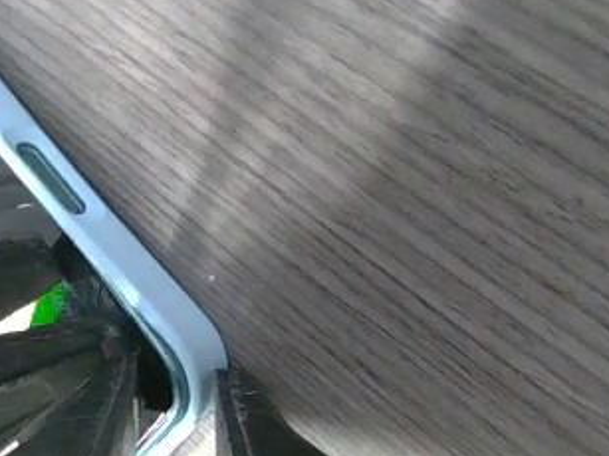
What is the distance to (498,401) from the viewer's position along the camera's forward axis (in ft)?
0.342

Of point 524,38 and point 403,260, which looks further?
point 403,260

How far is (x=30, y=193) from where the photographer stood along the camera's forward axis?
148 millimetres

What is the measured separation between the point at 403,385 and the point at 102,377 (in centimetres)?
5.0

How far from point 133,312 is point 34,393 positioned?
0.075 feet

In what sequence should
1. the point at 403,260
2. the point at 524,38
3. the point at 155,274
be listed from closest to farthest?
the point at 524,38
the point at 403,260
the point at 155,274

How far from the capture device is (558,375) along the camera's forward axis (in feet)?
0.318

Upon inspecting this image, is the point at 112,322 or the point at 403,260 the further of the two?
the point at 112,322

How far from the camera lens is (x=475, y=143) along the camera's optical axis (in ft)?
0.301

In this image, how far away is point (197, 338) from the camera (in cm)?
13.3

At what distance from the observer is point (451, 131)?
93 millimetres

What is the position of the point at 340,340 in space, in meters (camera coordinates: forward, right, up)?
(0.118, 0.005, -0.017)

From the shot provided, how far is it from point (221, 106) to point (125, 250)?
1.47 inches

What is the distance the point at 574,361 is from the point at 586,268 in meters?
0.012

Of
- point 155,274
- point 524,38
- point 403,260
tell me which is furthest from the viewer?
point 155,274

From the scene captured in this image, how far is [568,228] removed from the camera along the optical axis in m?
0.089

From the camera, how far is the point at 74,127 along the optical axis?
137mm

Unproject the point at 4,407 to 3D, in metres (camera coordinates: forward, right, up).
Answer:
(0.121, -0.049, -0.030)

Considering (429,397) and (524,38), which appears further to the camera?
(429,397)

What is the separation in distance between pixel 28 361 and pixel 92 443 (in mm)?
36

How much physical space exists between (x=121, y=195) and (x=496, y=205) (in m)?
0.070

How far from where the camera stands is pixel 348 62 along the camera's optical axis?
0.098 metres

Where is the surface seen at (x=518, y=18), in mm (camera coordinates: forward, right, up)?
(84, 21, 21)
